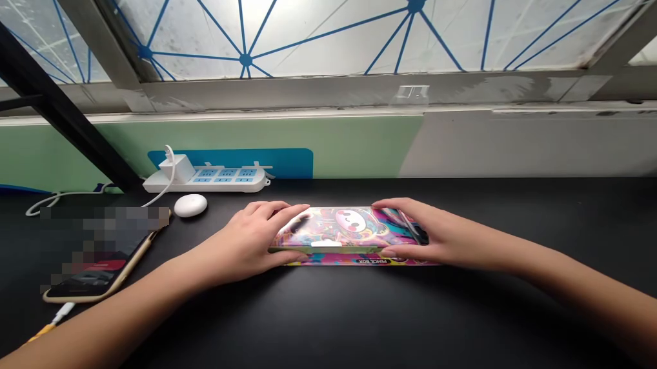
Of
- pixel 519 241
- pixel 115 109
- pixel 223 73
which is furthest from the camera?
pixel 115 109

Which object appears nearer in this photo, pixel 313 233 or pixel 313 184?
pixel 313 233

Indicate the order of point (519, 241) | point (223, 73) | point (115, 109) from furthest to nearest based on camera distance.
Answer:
point (115, 109), point (223, 73), point (519, 241)

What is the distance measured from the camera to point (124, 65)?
0.924ft

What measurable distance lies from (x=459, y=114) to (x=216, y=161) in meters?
0.469

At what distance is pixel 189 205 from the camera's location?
309 millimetres

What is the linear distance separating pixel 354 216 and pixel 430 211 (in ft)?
0.304

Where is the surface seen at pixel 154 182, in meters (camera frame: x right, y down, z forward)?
(-0.336, -0.004, 0.342)

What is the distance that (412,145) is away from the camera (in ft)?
1.401

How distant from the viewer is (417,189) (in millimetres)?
461

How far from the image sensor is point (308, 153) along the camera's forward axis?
405mm

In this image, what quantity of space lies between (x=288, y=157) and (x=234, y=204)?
0.538ft

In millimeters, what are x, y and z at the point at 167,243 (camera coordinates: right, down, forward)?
(-239, 117, 271)

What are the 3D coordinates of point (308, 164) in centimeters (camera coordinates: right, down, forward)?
(-4.4, -5.5, 42.6)

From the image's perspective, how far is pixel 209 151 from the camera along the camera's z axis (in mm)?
381

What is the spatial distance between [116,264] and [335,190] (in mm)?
372

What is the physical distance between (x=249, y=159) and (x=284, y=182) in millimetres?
104

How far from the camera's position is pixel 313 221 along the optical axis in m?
0.289

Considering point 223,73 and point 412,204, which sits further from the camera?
point 223,73

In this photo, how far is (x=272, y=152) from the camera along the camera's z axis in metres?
0.403

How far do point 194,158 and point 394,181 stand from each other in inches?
16.96

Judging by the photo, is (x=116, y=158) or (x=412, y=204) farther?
(x=116, y=158)

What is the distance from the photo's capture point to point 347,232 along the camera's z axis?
0.280 m
